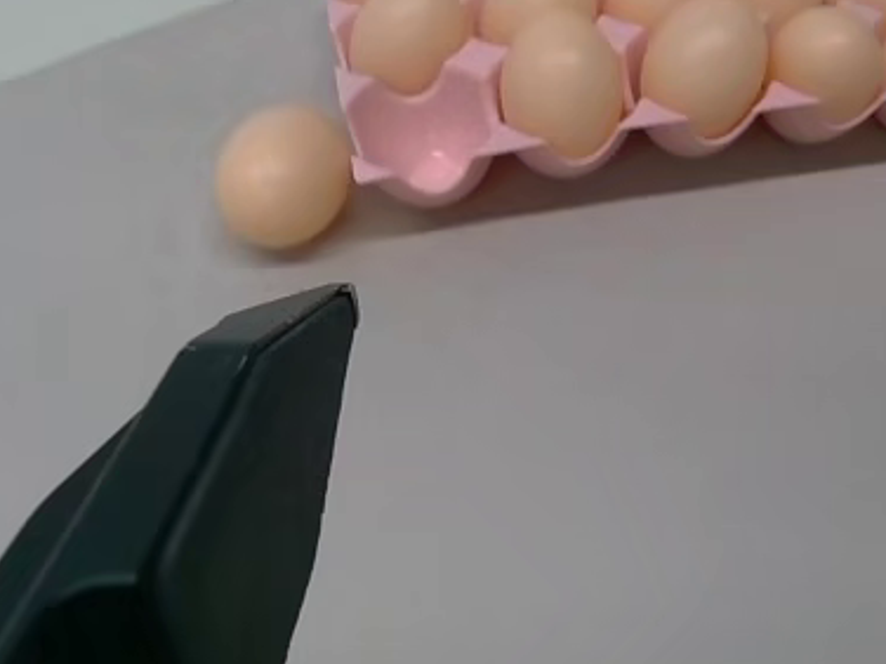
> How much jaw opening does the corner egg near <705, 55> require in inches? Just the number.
1.5
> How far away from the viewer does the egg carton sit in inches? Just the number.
11.6
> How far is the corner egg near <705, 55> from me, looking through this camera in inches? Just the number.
11.2
